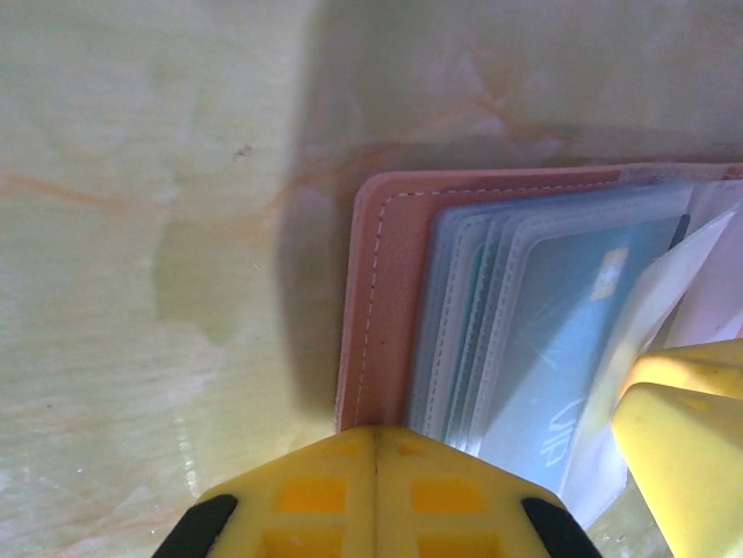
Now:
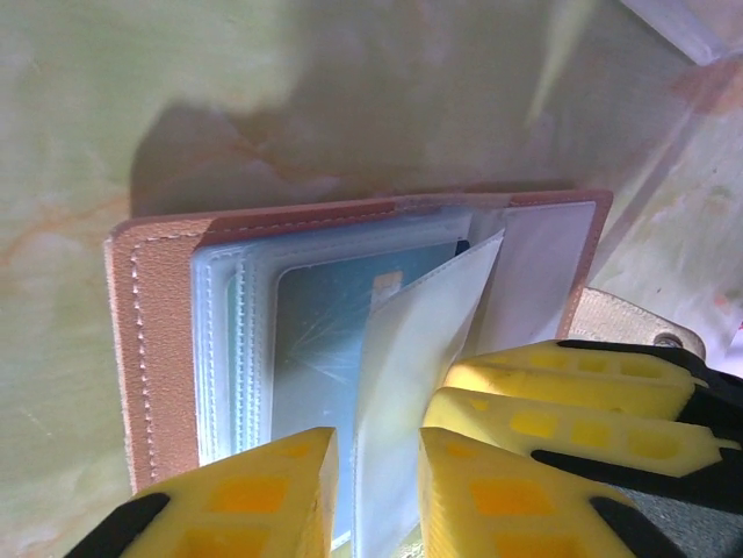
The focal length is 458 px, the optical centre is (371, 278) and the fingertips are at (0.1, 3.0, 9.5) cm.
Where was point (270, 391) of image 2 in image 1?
[496, 374]
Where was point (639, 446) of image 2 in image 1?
out of view
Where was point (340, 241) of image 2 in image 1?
[584, 210]
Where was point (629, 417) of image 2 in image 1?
out of view
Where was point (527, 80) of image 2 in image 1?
out of view
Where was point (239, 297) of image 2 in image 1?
[484, 267]
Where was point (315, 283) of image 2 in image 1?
[556, 256]
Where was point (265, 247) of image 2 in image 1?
[515, 212]
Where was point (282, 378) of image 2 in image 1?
[508, 360]
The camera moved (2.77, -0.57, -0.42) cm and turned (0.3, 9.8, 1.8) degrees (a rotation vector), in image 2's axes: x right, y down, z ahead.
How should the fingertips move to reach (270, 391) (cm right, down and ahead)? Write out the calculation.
Same point in image 1: (496, 374)
Lens distortion: small
Corrected for the turn = (496, 374) rotated by (-0.3, -9.8, -1.8) degrees = (418, 371)
Parallax in x = 418 - 270 = 148 px
Pixels from centre = 418 - 371 = 47 px
Depth = (focal length * move right - pixels from centre * move ahead) / parallax = (458 * 2.77 - 47 * (-0.42)) / 148 = (1268.66 - (-19.74)) / 148 = 1288.4 / 148 = 8.7 cm
Right of the camera = (x - centre x) * depth / focal length = (270 - 371) * 8.7 / 458 = -1.9 cm
Down from the camera = (y - centre y) * depth / focal length = (391 - 278) * 8.7 / 458 = 2.1 cm
Offset = (right, down, depth) - fingertips = (-1.9, 2.1, 8.7) - (0.1, 3.0, 9.5) = (-2.0, -0.9, -0.8) cm
Between the fingers? maybe
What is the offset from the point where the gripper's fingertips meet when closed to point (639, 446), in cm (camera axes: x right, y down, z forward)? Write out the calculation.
Same point in image 1: out of view, so can't triangulate
Depth: about 9.4 cm
Right of the camera = (x - centre x) * depth / focal length = (639 - 371) * 9.4 / 458 = 5.5 cm
Down from the camera = (y - centre y) * depth / focal length = (446 - 278) * 9.4 / 458 = 3.4 cm
Offset = (right, down, depth) - fingertips = (5.5, 3.4, 9.4) - (0.1, 3.0, 9.5) = (5.4, 0.4, -0.1) cm
Between the fingers? no
